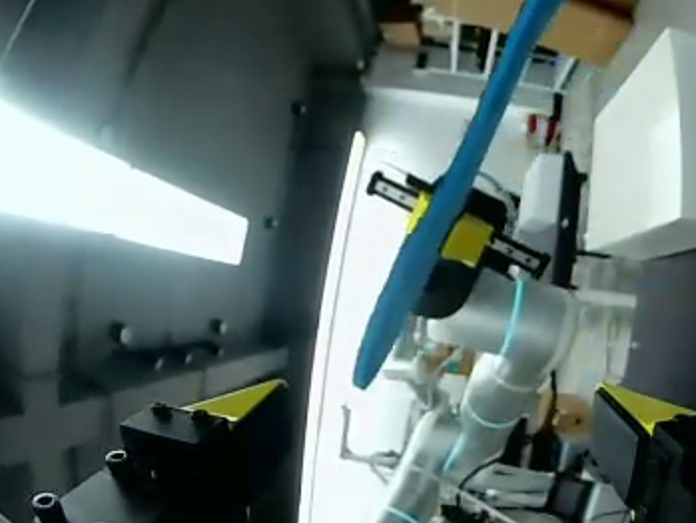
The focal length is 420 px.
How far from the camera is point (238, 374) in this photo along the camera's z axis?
3974 millimetres

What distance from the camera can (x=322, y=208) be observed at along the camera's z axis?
5.092 m

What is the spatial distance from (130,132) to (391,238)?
310.2 centimetres

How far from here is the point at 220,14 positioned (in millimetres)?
3020

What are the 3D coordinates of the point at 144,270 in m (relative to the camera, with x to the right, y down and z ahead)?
(-1.565, 0.083, 2.963)

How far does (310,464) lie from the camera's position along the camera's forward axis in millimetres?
4868

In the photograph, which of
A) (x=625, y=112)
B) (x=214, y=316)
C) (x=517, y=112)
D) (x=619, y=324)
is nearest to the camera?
(x=625, y=112)

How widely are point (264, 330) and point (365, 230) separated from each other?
69.43 inches

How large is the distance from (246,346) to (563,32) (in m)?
4.411

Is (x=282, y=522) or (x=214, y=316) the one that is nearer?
(x=214, y=316)

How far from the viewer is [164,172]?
3.008m

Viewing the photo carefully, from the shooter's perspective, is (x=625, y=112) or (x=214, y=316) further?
(x=214, y=316)

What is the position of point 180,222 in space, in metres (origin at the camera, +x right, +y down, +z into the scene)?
(-0.845, -0.180, 1.991)

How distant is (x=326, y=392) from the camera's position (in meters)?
4.968

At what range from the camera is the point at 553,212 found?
1.612 metres

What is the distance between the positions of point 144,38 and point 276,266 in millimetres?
3242

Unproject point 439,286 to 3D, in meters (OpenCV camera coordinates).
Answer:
(0.072, 0.020, 0.329)

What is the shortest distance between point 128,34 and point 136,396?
2.301 metres

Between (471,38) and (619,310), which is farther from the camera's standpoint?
(471,38)

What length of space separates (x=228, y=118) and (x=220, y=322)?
1958mm

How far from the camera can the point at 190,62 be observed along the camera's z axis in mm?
2912

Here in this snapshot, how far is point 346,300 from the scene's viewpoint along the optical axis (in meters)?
4.970

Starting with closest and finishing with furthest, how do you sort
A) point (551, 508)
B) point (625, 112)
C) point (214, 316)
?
point (625, 112) < point (551, 508) < point (214, 316)
